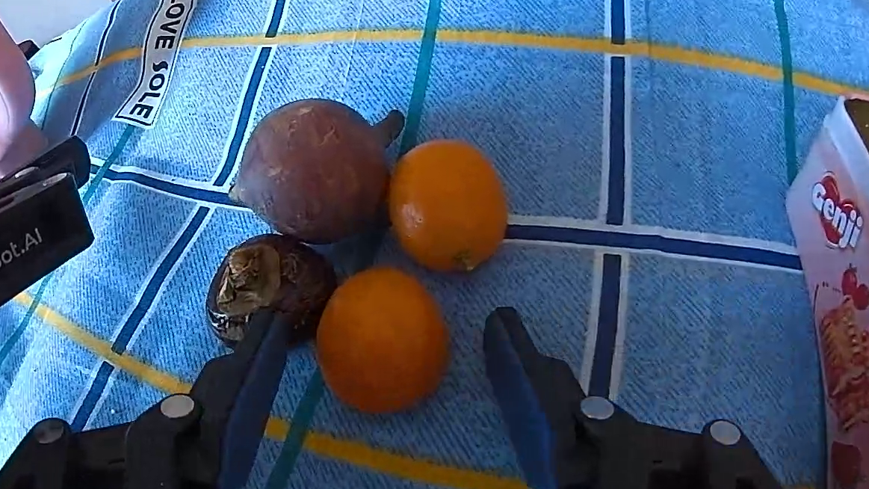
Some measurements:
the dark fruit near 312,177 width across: 4 cm
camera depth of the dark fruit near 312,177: 12 cm
